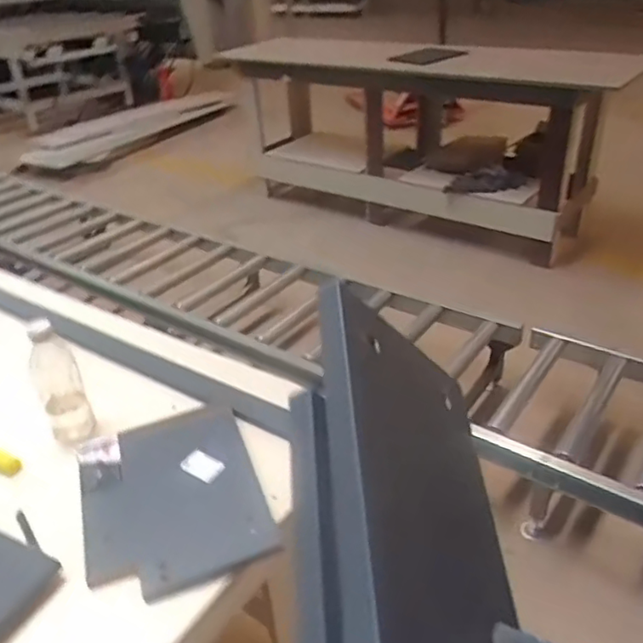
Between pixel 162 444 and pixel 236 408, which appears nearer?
pixel 162 444

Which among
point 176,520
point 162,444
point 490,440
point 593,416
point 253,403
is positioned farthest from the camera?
point 593,416

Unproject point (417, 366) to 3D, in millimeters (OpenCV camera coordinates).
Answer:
(70, 33, 444)

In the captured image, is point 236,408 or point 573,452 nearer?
point 236,408

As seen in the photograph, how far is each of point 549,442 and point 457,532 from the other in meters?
1.77

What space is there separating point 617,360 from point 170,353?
1.38m

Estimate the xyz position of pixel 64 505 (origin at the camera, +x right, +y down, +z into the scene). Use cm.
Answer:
(-39.6, 28.3, 92.1)

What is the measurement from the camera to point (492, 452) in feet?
5.29

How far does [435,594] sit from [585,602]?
1.41m

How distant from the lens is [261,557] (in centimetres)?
79.3

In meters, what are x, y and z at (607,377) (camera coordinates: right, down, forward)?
(0.893, 0.174, 1.901)

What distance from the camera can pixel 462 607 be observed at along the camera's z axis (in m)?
0.41

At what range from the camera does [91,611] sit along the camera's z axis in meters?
0.79

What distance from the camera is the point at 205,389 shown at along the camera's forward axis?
1168 millimetres

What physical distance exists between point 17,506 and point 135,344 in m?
0.44

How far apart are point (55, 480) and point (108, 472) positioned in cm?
8.9

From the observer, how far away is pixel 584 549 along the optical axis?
1700 millimetres

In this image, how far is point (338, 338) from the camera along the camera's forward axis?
35.8 centimetres

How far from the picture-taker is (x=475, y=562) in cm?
40.9

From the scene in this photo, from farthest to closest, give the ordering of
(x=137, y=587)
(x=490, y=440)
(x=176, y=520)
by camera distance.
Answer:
(x=490, y=440) > (x=176, y=520) > (x=137, y=587)

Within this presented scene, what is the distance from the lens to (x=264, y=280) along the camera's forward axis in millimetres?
2895

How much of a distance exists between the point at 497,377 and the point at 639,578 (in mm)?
819
